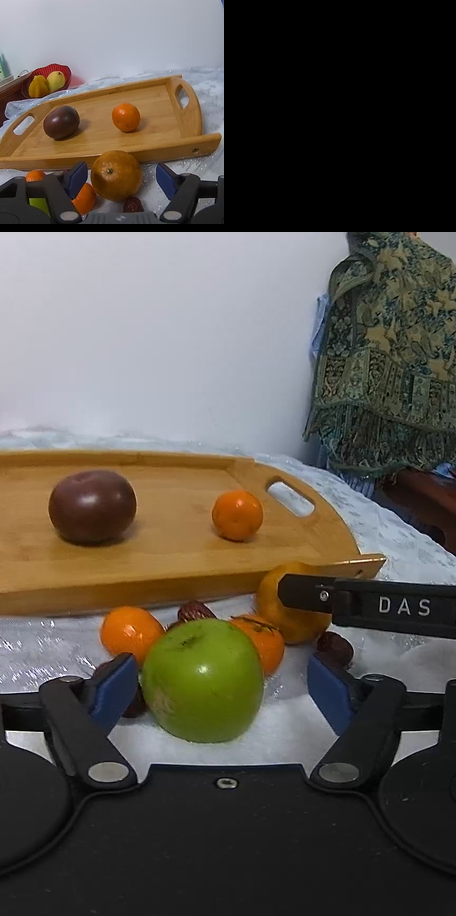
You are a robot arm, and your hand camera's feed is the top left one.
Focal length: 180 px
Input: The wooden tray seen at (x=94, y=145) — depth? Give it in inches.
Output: 10.2
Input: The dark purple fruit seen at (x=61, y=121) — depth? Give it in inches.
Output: 10.8
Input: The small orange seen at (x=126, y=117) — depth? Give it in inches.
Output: 9.7
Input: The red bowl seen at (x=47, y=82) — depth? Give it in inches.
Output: 24.0
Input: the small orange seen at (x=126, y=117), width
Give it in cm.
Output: 4.0
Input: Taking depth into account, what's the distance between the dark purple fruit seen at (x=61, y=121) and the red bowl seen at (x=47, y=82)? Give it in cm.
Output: 40.7
